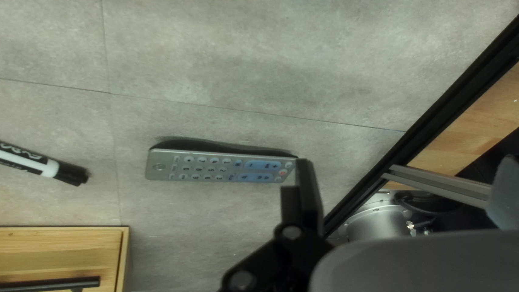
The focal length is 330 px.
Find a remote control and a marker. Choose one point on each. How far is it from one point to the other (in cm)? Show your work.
Remote control: pixel (184, 160), depth ~ 30.3 cm
Marker: pixel (14, 157), depth ~ 28.3 cm
Difference in the image plane ~ 14.1 cm
Depth difference = 30.3 - 28.3 = 2.0 cm
Distance = sqrt(difference in the image plane**2 + depth difference**2) = sqrt(14.1**2 + 2.0**2) = 14.2 cm
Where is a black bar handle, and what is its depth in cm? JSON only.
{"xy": [71, 283], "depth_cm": 35.8}
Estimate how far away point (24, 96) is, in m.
0.250
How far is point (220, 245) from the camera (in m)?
0.558
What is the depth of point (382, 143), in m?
0.381
